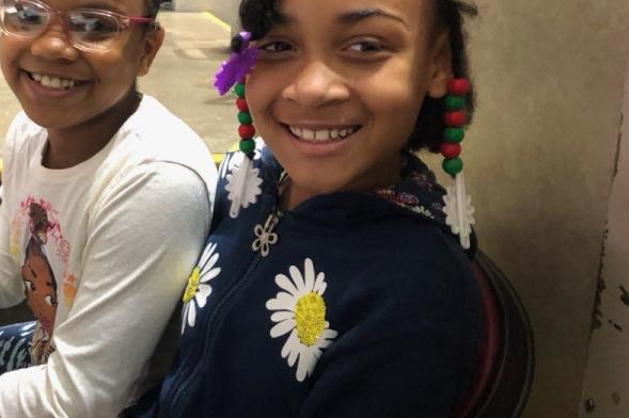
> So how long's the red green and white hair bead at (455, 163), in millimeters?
About 113 millimeters
